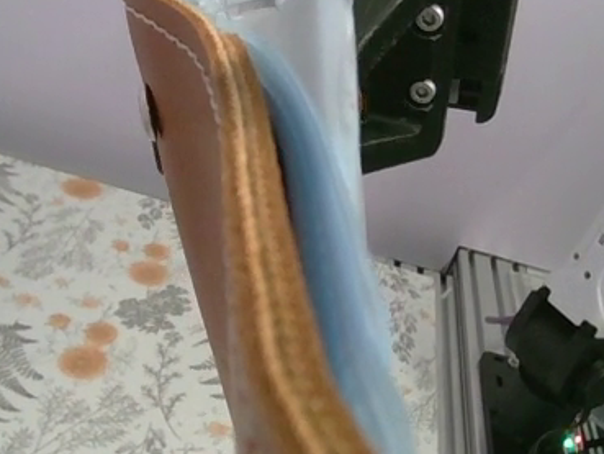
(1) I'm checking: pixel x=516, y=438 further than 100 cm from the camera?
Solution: No
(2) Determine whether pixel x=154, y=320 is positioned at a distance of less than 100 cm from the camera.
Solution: Yes
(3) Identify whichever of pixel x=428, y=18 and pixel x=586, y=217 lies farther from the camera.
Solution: pixel x=586, y=217
